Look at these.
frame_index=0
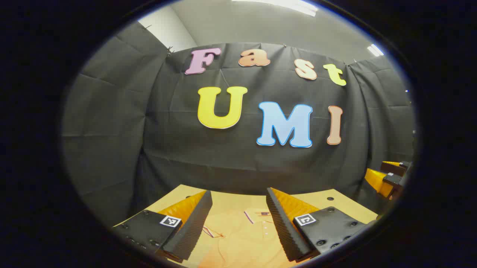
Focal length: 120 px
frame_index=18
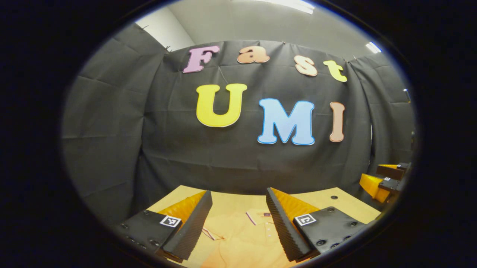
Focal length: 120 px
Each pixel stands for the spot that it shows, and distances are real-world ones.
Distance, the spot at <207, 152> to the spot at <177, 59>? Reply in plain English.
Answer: The vector from the spot at <207, 152> to the spot at <177, 59> has a length of 106.2 centimetres.
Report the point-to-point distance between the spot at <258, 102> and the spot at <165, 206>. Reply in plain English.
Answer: Measured in 3D, the distance from the spot at <258, 102> to the spot at <165, 206> is 92.7 centimetres.
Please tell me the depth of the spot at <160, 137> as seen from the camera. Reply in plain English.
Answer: Along the camera's viewing axis, the spot at <160, 137> is 78.8 centimetres out.
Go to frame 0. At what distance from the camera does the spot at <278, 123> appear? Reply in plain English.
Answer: The distance from the camera to the spot at <278, 123> is 76.8 centimetres.
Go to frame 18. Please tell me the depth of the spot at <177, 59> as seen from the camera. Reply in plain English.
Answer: Looking through the camera, the spot at <177, 59> is about 82.4 centimetres away.
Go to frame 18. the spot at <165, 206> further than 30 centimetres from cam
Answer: Yes
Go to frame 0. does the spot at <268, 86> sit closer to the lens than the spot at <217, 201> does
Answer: No
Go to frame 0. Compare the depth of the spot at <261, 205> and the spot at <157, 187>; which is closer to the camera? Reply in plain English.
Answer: The nearer to the camera, of the spot at <261, 205> and the spot at <157, 187>, is the spot at <261, 205>.
